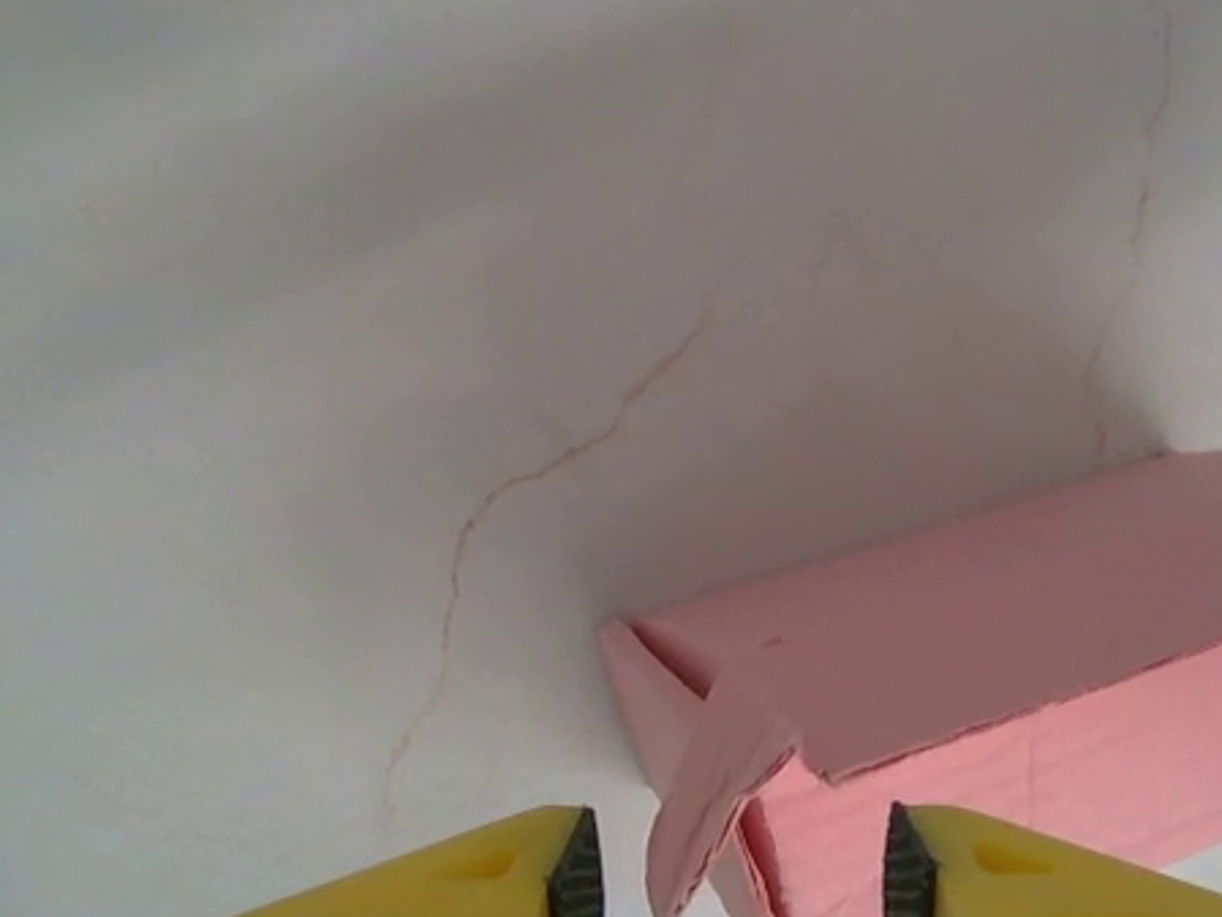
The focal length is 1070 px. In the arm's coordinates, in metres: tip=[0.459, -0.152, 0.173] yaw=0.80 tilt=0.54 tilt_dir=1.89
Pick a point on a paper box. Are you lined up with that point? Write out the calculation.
Paper box: pixel (1163, 599)
Going straight down, the gripper lands at: (566, 635)
Error right in the picture: about 0.070 m
Error up in the picture: about 0.017 m
Picture right, in the arm's axes = (cos(yaw), sin(yaw)) = (cos(0.80), sin(0.80)) = (0.697, 0.717)
Picture up, in the arm's axes = (-sin(yaw), cos(yaw)) = (-0.717, 0.697)
Move = error right * picture right + error up * picture up = 0.070 * (0.697, 0.717) + 0.017 * (-0.717, 0.697) = (0.037, 0.062) m
New position = tip + move = (0.459, -0.152) + (0.037, 0.062) = (0.496, -0.090) m
Distance to move = sqrt(0.037^2 + 0.062^2) = 0.072 m
Lined up (within 0.02 m)? 0.072 >= 0.02, so no
